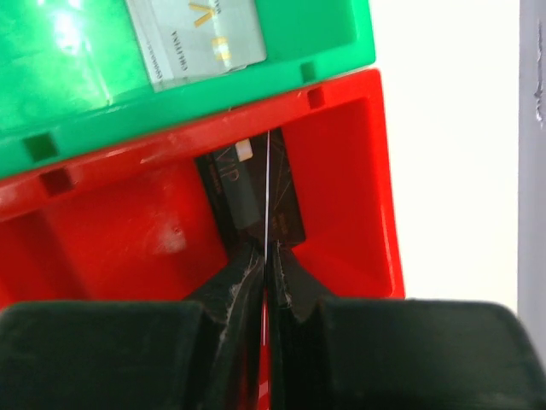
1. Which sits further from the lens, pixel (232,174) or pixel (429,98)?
pixel (429,98)
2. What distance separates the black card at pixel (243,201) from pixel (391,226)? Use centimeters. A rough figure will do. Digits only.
8
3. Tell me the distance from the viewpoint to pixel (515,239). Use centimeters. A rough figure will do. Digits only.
38
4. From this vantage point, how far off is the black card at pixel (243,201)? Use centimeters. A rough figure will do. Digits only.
20
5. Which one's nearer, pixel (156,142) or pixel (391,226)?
pixel (156,142)
